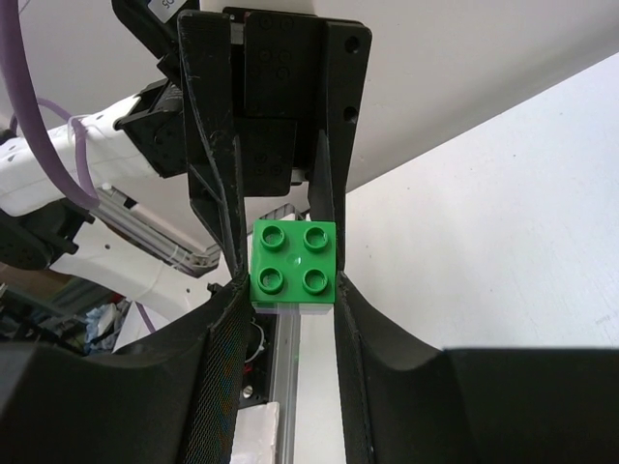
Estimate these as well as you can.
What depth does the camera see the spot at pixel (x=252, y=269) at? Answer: approximately 5.5 inches
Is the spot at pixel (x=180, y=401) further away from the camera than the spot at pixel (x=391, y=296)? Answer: no
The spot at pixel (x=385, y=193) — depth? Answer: approximately 26.7 inches
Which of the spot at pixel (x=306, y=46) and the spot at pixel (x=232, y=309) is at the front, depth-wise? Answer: the spot at pixel (x=232, y=309)
